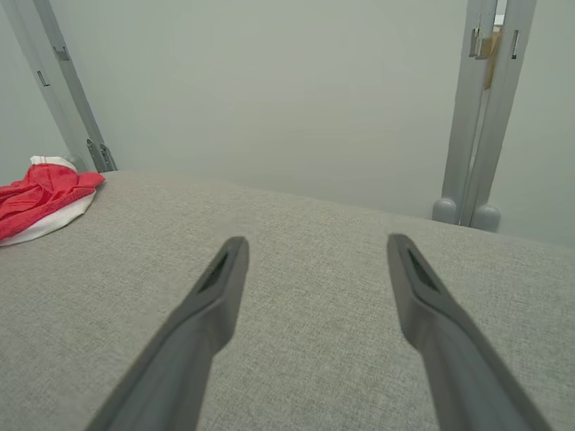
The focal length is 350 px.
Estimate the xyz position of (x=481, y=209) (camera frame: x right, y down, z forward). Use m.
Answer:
(0.326, -0.009, 0.568)

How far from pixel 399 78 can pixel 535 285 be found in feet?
1.310

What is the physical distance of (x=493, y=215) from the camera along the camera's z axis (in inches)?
21.98

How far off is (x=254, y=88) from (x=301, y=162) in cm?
17.2

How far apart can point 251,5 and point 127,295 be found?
54.5 centimetres

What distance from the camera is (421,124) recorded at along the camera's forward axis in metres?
0.552

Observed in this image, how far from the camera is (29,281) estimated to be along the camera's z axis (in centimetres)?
30.6

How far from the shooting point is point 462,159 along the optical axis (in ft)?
1.790

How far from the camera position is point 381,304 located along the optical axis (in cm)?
23.5

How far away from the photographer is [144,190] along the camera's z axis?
451 millimetres

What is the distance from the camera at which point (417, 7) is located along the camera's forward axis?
476 mm

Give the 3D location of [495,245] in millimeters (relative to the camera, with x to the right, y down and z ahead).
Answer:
(178, 25, 287)

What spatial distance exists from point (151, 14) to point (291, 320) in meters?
0.752

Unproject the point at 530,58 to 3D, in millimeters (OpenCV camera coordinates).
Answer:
(319, -207, 435)

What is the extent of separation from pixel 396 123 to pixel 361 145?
78 mm

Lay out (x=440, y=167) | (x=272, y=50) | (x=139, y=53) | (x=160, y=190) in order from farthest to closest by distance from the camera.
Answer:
(x=139, y=53), (x=272, y=50), (x=440, y=167), (x=160, y=190)

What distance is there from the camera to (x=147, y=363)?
0.067 m

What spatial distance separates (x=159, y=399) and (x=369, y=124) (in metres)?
0.593

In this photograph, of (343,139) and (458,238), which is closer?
(458,238)

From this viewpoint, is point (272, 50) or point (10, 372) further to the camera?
point (272, 50)

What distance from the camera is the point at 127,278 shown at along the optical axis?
0.290 meters

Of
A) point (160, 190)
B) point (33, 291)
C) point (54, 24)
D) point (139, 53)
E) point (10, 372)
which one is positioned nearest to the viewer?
point (10, 372)

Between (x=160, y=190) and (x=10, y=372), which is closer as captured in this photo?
(x=10, y=372)
